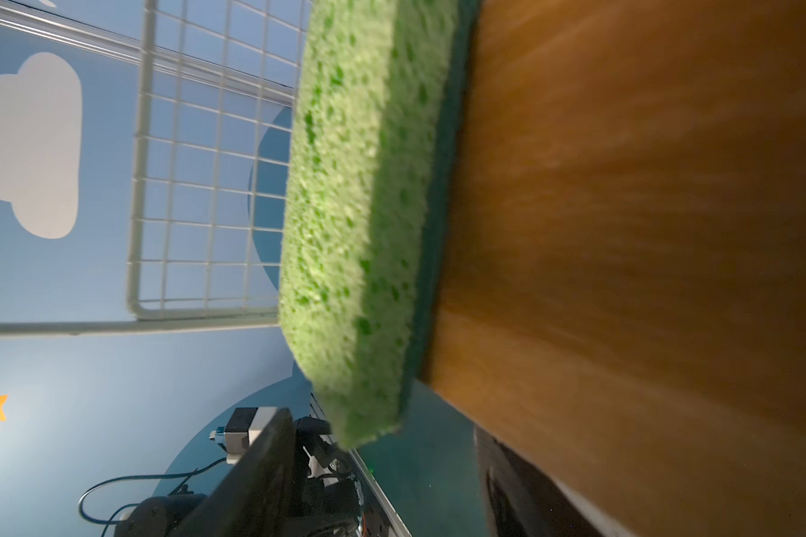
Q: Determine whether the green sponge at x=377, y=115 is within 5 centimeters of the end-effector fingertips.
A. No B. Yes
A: A.
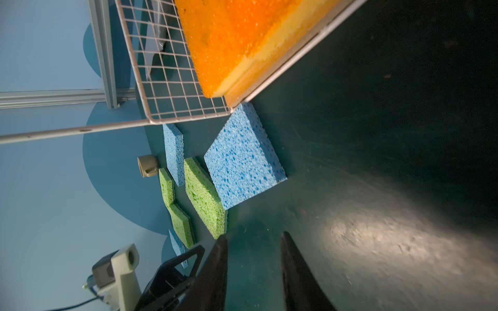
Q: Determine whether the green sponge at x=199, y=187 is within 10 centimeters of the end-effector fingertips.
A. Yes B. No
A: B.
